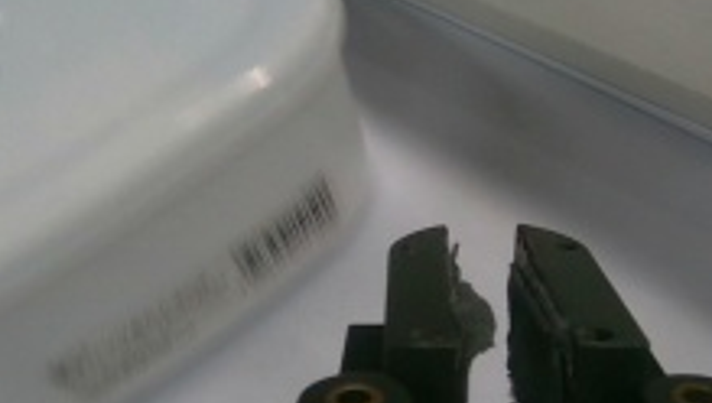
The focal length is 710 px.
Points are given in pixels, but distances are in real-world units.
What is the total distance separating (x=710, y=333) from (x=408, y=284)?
0.294 ft

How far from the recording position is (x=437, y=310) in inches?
3.32

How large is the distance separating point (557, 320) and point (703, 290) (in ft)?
0.291

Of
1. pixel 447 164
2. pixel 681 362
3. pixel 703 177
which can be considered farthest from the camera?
pixel 447 164

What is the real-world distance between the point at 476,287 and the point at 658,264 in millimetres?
42

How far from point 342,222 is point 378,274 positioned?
0.018 meters

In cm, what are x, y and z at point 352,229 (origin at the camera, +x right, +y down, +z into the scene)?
(0.0, 0.7, 18.2)

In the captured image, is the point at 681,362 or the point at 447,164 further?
the point at 447,164

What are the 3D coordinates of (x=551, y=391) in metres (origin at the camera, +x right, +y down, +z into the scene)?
(0.022, 0.022, 0.078)

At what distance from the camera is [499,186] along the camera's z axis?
18.0 cm

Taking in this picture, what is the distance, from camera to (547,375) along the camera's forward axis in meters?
0.079

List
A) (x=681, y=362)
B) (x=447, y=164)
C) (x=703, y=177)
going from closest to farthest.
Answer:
(x=681, y=362) → (x=703, y=177) → (x=447, y=164)

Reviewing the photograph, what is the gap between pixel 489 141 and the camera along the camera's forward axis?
0.189 meters

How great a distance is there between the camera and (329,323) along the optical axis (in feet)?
0.548

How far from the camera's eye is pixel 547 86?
0.644 feet

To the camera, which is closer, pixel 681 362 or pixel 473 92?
pixel 681 362

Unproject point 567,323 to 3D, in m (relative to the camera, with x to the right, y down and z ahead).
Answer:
(0.024, 0.014, 0.078)

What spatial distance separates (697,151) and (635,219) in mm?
26

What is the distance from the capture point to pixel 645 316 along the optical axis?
15.0cm

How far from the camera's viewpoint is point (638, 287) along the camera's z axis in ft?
0.507

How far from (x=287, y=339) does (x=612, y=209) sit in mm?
84

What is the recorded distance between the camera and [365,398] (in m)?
0.072
